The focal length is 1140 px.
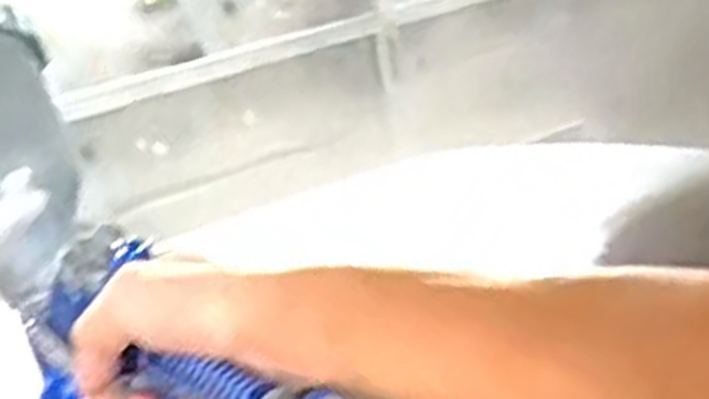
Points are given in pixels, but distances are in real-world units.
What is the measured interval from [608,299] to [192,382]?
17.3cm

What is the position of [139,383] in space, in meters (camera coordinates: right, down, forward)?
(-0.091, 0.078, 0.494)

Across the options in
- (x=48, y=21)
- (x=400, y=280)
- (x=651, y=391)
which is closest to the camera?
(x=651, y=391)

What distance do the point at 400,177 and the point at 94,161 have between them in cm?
121.8

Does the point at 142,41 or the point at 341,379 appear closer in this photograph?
the point at 341,379

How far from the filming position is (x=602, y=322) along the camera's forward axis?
370mm

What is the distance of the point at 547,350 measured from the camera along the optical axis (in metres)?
0.38

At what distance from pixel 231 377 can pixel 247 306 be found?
0.03 m

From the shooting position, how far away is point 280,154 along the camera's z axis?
262.3cm

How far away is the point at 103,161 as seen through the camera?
8.165ft

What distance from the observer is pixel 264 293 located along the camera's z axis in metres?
0.44

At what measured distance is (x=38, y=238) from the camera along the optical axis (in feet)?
1.81

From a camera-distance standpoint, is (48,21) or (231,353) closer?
(231,353)

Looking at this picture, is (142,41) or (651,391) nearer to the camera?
(651,391)

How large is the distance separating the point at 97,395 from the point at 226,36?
2.14 metres

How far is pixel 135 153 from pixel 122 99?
0.476 ft

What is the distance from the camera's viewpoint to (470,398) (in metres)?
0.40

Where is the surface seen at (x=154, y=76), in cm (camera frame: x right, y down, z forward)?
(-43.0, -26.6, 247.6)

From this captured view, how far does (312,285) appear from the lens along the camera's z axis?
43.1 cm

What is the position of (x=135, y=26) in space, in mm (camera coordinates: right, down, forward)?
(-477, -377, 2513)

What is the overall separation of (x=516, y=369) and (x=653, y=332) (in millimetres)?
55

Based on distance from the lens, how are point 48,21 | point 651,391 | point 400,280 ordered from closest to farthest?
point 651,391
point 400,280
point 48,21

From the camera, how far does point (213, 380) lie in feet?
1.47
